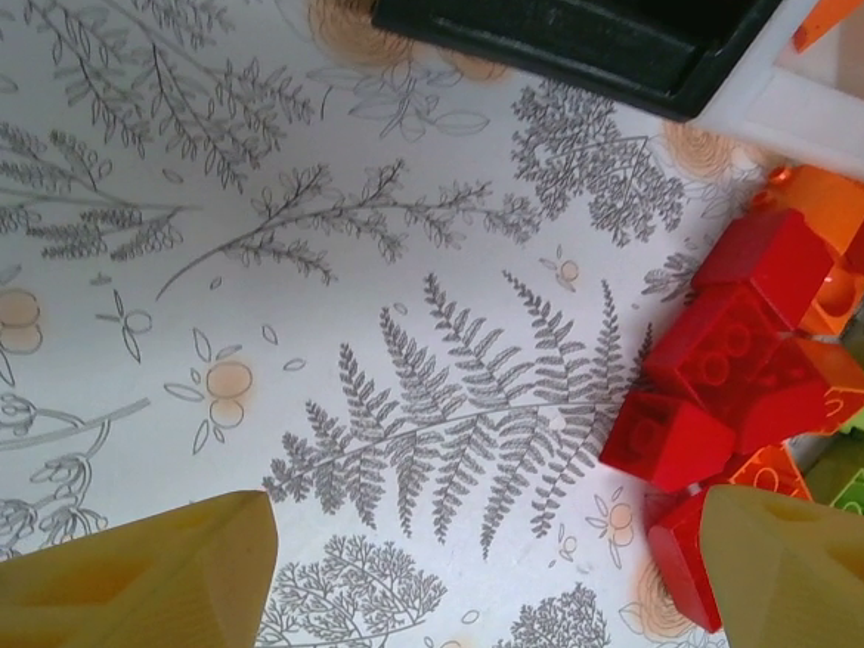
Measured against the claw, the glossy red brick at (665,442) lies right.
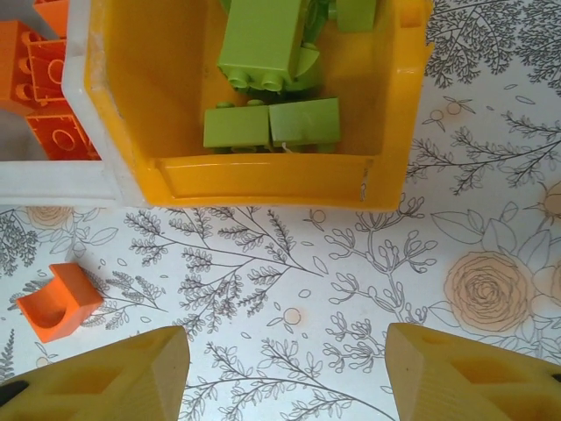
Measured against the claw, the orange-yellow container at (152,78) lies left.
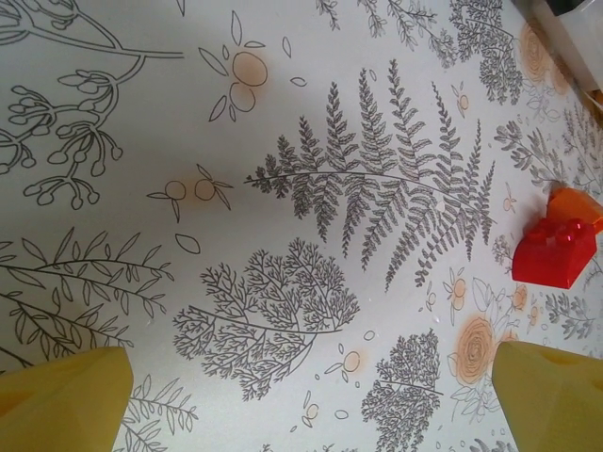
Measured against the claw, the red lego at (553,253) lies right.
